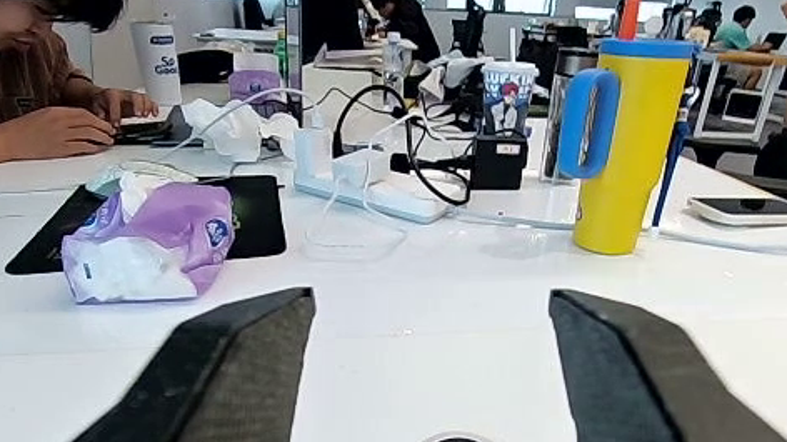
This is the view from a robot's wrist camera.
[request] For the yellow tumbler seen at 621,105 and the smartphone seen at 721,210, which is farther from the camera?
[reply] smartphone
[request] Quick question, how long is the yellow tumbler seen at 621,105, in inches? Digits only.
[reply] 8.2
